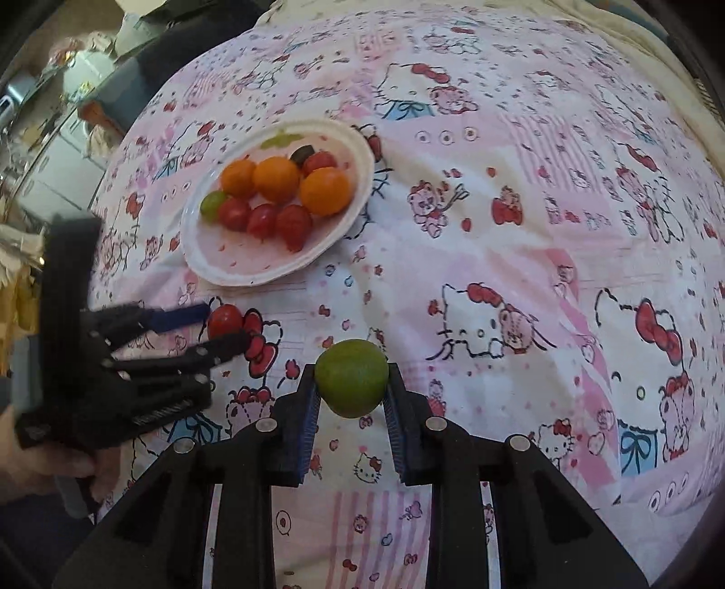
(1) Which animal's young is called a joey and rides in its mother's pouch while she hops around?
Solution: A kangaroo
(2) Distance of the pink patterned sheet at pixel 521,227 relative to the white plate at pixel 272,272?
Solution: 18.9 cm.
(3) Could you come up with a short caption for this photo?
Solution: Gripper holding a round green fruit
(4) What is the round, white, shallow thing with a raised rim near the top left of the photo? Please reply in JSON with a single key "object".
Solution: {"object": "plate"}
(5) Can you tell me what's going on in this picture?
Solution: A black gripper holds a round green fruit above a pink and white cartoon-cat patterned cloth, with a plate of colourful produce and a second black gripper nearby.
